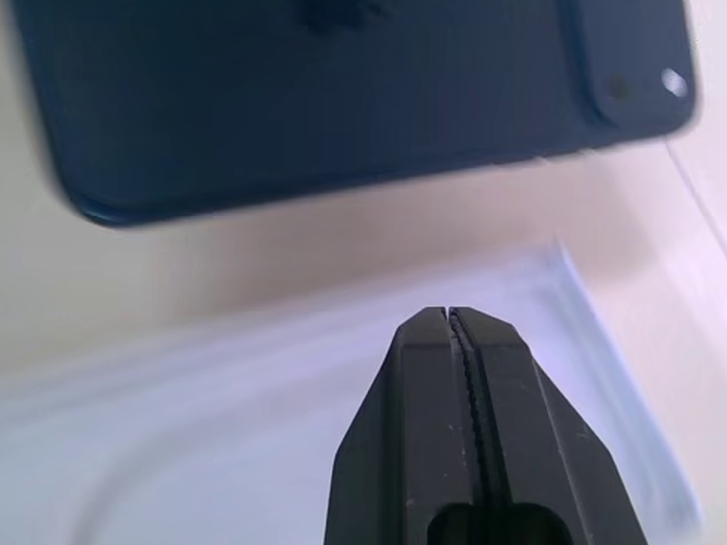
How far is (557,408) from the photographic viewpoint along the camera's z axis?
0.068 m

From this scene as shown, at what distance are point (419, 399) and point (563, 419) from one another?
0.056ft

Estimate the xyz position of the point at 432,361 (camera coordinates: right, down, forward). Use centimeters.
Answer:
(0.9, 1.1, 7.3)

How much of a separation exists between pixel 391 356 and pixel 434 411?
0.013 metres

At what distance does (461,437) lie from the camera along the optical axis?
0.207 feet

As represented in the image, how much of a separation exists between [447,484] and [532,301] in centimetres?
15.0

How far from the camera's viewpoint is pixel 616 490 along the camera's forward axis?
6.0 centimetres

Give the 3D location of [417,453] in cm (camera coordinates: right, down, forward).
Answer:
(0.6, 1.9, 6.0)

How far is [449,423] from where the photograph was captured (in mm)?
64

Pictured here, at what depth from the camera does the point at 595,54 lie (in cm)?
15.5

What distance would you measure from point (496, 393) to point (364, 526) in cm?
2.1

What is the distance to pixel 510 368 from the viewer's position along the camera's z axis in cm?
7.2

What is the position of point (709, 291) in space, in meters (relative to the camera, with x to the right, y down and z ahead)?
(0.142, 0.008, 0.232)

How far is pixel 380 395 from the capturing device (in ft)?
0.238

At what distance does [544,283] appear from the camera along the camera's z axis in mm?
203

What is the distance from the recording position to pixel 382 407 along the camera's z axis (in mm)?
70
